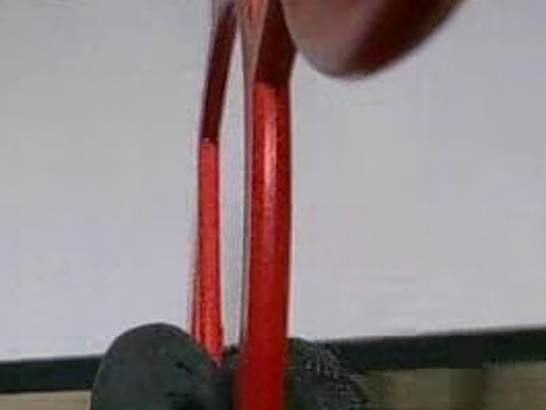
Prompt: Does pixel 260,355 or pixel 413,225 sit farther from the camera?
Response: Pixel 413,225

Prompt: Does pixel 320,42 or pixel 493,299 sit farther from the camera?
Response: Pixel 493,299

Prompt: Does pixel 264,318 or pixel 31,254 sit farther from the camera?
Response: Pixel 31,254

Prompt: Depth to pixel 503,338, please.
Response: About 0.312 m

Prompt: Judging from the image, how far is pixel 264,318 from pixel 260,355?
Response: About 0.003 m

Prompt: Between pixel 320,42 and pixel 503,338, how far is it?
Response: About 0.267 m

